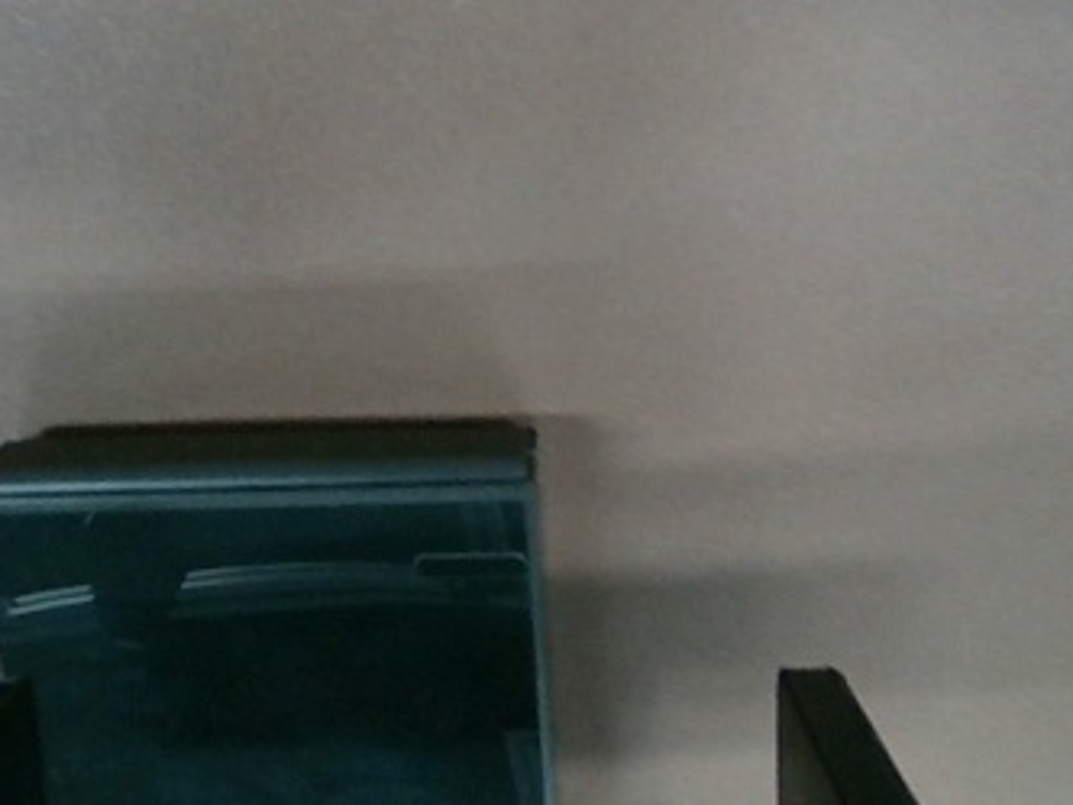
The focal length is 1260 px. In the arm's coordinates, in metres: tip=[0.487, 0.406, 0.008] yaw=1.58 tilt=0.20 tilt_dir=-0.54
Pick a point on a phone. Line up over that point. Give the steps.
Phone: at (276, 738)
Where the gripper would land: (410, 696)
Offset right in the picture ≈ -0.014 m
Offset up in the picture ≈ 0.004 m
Picture right, in the arm's axes = (cos(yaw), sin(yaw)) = (cos(1.58), sin(1.58)) = (-0.009, 1.000)
Picture up, in the arm's axes = (-sin(yaw), cos(yaw)) = (-1.000, -0.009)
Move = offset right · picture right + offset up · picture up = -0.014 · (-0.009, 1.000) + 0.004 · (-1.000, -0.009) = (-0.004, -0.014) m
New position = tip + move = (0.487, 0.406) + (-0.004, -0.014) = (0.483, 0.392) m
Length of the move = √((-0.004)² + (-0.014)²) = 0.015 m
Lined up before the move (within 0.02 m)? 0.015 < 0.02, so yes
